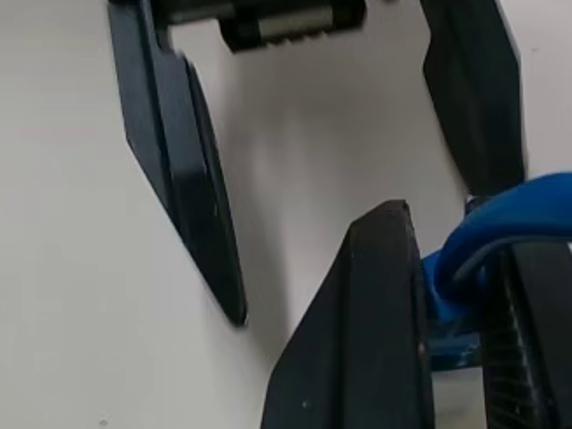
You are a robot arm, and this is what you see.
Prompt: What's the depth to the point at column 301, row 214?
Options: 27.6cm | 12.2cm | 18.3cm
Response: 18.3cm

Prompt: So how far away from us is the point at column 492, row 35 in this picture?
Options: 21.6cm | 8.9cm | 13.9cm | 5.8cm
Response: 13.9cm

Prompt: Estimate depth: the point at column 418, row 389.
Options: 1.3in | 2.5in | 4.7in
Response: 2.5in

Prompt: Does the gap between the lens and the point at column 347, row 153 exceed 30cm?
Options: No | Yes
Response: No

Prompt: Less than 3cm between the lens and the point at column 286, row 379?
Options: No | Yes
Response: No

